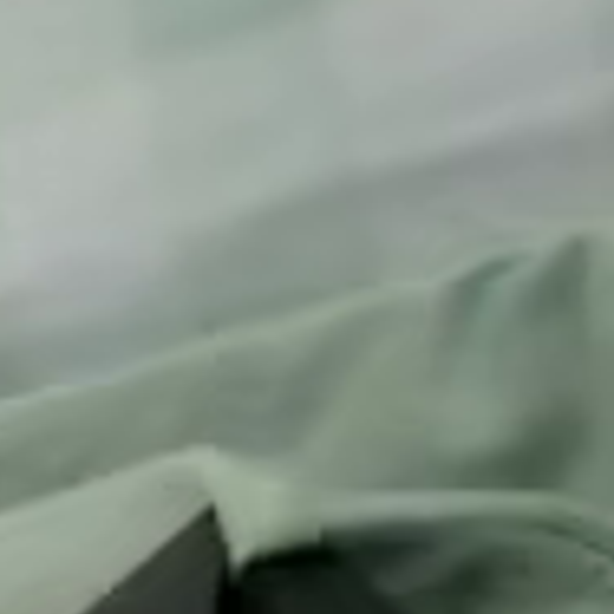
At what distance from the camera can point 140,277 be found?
27.0 centimetres

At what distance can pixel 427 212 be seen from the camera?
0.771 feet

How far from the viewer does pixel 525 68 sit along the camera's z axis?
0.731ft

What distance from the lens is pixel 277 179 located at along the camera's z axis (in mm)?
251

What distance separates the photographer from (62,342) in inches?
11.15

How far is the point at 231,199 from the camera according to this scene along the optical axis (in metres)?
0.257

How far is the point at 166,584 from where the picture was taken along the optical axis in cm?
16.6

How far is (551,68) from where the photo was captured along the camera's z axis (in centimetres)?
22.1

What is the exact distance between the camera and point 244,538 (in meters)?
0.184

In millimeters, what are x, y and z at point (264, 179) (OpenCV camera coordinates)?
(-7, -22, 253)

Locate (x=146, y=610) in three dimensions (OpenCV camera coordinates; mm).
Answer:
(-17, 32, 157)
